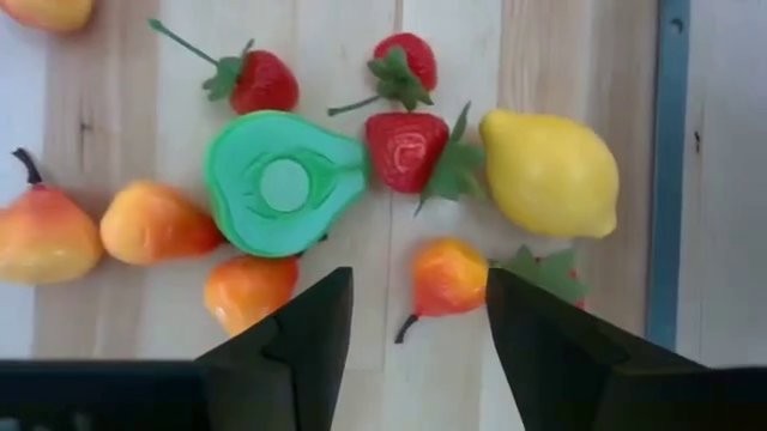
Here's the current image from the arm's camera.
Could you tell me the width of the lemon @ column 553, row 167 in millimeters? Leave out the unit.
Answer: 47
